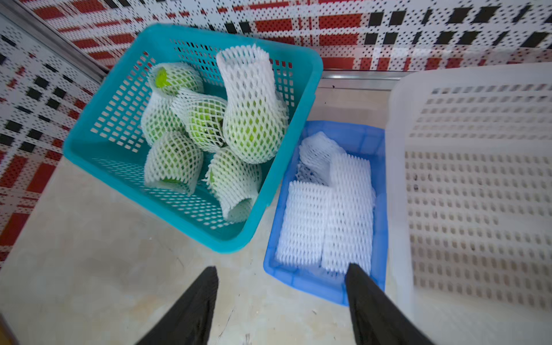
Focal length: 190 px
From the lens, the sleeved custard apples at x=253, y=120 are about 0.212m away.
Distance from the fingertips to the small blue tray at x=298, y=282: 0.145m.
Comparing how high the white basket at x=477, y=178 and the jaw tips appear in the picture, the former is higher.
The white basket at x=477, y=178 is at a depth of 0.263m.
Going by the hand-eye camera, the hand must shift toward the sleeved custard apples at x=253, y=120 up.
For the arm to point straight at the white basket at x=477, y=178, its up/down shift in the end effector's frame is 0.040m down.
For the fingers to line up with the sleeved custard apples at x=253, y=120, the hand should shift 0.028m to the left.
